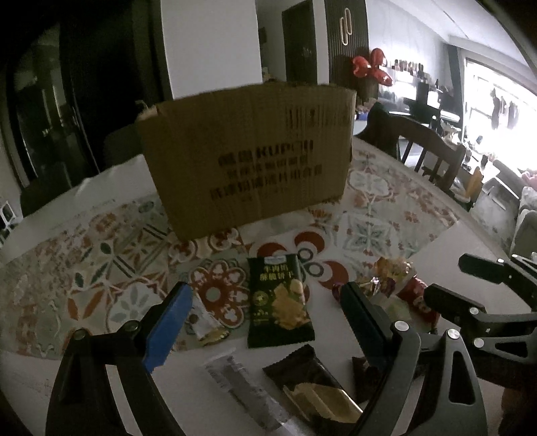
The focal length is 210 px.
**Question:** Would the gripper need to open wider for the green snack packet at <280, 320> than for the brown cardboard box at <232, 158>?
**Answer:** no

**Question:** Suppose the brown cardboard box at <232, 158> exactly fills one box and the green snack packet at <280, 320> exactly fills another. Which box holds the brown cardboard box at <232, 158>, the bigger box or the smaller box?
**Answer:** the bigger box

